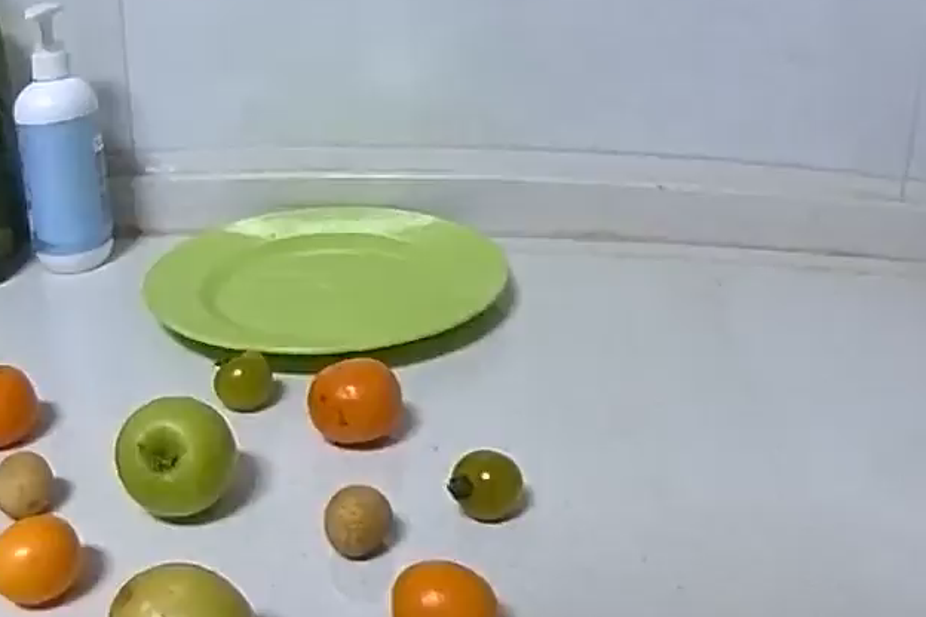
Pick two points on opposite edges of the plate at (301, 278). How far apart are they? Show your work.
Real span ≈ 21.9 cm
Edges: (146, 281), (506, 281)
Apparent span = 506 - 146 = 360 px
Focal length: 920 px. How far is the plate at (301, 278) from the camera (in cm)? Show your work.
Depth = focal length × real span / apparent span = 920 × 21.9 / 360 = 56.0 cm
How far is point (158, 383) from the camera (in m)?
0.466
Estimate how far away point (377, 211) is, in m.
0.633
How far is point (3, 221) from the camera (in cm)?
57.7
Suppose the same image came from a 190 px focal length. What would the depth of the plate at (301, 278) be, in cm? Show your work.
Depth = focal length × real span / apparent span = 190 × 21.9 / 360 = 11.6 cm
